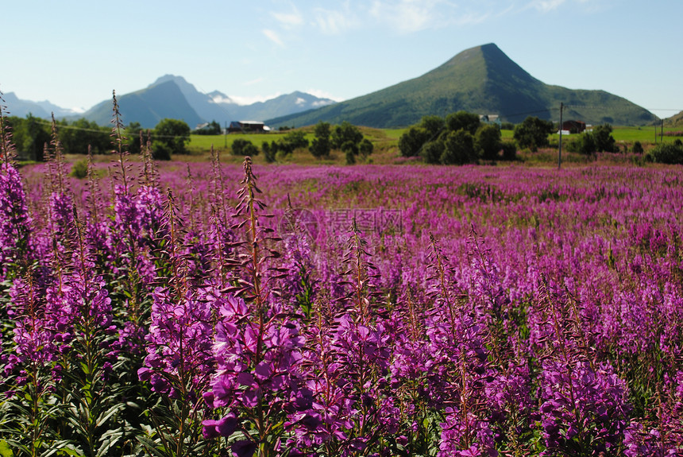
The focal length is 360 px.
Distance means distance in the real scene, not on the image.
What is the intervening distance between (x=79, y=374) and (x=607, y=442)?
4401 millimetres

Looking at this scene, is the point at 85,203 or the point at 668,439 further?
the point at 85,203

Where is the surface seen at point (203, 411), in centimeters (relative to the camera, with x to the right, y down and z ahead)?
(-85, 113, 225)

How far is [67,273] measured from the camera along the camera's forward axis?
344 cm

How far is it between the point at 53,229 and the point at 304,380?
244 inches

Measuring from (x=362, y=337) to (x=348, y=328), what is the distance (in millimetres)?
96

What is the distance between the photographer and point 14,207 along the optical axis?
531 cm

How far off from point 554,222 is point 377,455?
30.0ft

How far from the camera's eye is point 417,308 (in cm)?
338

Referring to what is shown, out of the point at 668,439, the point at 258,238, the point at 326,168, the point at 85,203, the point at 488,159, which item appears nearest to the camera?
the point at 258,238

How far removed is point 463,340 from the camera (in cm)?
247

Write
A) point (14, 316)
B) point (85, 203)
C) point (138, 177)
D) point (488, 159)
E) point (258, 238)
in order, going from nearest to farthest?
point (258, 238)
point (14, 316)
point (138, 177)
point (85, 203)
point (488, 159)

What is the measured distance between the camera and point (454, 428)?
2.17m

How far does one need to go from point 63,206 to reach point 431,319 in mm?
6344

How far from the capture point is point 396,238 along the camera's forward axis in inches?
256

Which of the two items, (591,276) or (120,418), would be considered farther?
(591,276)

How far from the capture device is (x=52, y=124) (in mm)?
6320

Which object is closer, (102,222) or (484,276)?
(484,276)

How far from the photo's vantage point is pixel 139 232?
4977 millimetres

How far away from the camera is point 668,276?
5.65m

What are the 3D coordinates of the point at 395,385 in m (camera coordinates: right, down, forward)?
(0.38, 1.09, 2.52)

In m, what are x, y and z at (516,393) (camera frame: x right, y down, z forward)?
(1.31, 1.23, 2.72)

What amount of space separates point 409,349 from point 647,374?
342cm
